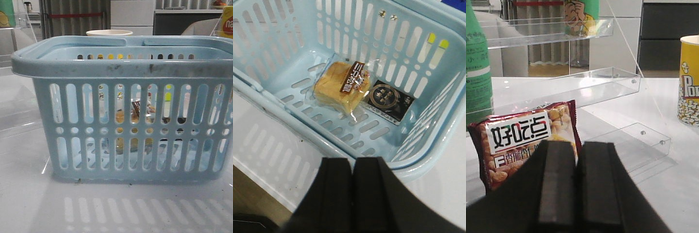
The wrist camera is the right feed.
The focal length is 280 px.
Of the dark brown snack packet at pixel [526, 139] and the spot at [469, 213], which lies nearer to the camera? spot at [469, 213]
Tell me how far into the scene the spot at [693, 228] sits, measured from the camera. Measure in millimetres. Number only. 355
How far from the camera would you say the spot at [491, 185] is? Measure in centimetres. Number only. 32.8
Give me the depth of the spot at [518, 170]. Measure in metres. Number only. 0.091
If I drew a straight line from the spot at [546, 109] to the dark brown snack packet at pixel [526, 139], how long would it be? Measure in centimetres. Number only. 4.7
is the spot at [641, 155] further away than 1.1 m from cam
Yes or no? no
